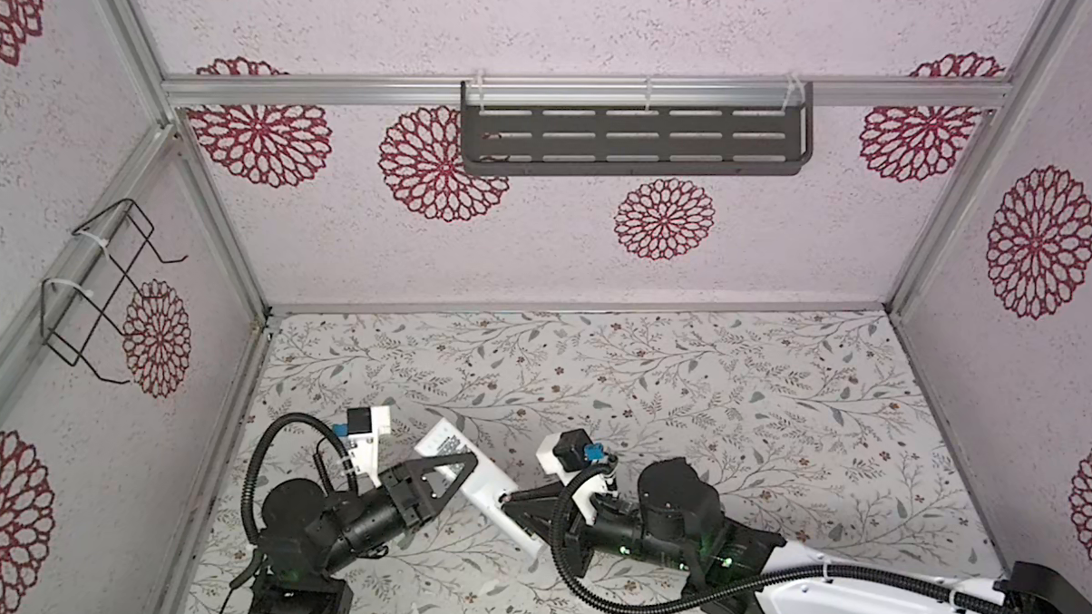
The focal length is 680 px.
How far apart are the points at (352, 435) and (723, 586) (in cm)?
40.3
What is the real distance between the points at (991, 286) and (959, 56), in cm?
34.1
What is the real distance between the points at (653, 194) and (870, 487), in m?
0.57
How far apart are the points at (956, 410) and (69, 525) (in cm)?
129.1
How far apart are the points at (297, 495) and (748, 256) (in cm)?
89.1
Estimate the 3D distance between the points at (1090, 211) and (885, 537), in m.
0.49
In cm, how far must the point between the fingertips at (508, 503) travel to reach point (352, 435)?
18.2
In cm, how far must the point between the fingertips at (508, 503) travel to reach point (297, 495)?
22.1
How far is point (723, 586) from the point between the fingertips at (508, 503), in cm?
24.5
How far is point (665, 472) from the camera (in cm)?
60.9
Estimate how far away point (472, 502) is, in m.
0.74
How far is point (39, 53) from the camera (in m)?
0.74
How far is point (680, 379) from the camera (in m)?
1.14
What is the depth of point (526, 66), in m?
0.93
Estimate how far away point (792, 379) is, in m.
1.14
